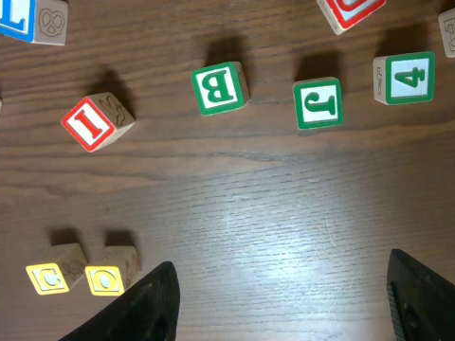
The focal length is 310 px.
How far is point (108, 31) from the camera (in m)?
0.22
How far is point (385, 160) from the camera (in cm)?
24.1
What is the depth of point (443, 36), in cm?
20.8
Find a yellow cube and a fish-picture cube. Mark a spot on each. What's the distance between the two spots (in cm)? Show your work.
Yellow cube: pixel (54, 275), depth ≈ 25.8 cm
Fish-picture cube: pixel (404, 71), depth ≈ 19.1 cm
Difference across the image ≈ 30.6 cm
Depth difference = 25.8 − 19.1 = 6.7 cm
Distance = √(difference across the image² + depth difference²) = √(30.6² + 6.7²) = 31.3 cm
